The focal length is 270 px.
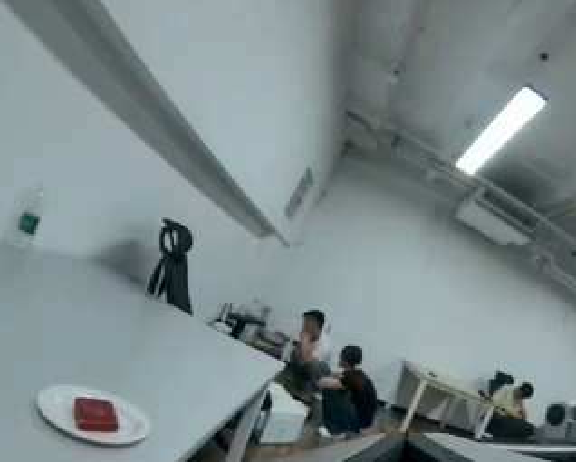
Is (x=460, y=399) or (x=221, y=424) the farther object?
(x=460, y=399)

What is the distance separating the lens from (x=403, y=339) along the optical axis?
319.5cm

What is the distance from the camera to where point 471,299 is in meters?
3.13

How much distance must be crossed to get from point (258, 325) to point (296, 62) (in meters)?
1.74

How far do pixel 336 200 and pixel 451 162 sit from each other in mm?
1675

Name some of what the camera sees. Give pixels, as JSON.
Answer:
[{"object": "meat", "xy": [95, 413]}]

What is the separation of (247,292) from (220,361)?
8.413 feet

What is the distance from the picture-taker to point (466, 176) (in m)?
3.04

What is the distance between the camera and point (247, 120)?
5.740 ft

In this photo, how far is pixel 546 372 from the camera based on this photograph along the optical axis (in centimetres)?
250.1

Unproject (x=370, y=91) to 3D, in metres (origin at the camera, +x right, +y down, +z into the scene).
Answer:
(0.749, -1.482, 2.761)

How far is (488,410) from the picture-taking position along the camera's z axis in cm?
194.5

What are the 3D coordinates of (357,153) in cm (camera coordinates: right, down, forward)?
(94.8, -115.9, 399.4)

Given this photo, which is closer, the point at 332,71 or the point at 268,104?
the point at 268,104

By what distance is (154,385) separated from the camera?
0.54 meters

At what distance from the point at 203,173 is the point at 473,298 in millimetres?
3535

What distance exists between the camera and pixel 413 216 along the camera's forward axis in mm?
3634

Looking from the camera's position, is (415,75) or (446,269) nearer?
(415,75)
